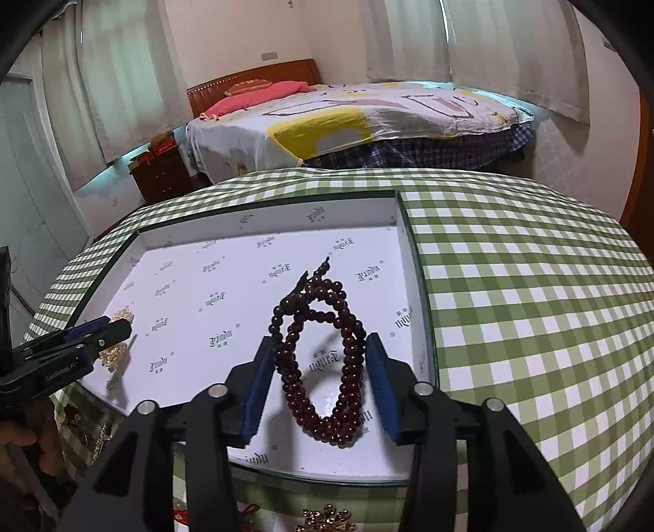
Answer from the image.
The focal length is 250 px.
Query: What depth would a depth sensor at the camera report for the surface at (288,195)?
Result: about 11.4 inches
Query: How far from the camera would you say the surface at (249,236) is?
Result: about 10.0 inches
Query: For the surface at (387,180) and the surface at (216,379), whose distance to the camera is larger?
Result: the surface at (387,180)
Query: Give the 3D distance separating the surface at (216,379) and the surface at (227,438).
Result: about 3.7 inches
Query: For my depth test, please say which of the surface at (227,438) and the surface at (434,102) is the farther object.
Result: the surface at (434,102)
